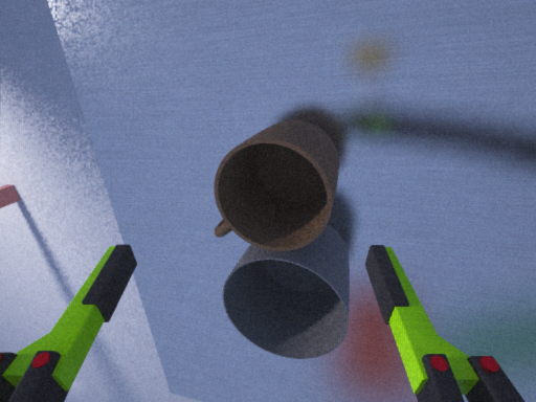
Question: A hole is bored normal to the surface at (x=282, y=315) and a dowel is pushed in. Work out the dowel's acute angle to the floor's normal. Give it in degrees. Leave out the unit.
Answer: 87

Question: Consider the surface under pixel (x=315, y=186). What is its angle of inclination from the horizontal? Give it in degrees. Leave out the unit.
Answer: 0

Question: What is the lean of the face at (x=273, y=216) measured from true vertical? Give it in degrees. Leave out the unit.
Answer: 1

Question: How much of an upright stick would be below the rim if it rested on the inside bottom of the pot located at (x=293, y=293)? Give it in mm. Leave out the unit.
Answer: 89

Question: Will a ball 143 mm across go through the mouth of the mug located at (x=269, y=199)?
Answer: No

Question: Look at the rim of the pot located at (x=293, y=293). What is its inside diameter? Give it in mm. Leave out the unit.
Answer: 113

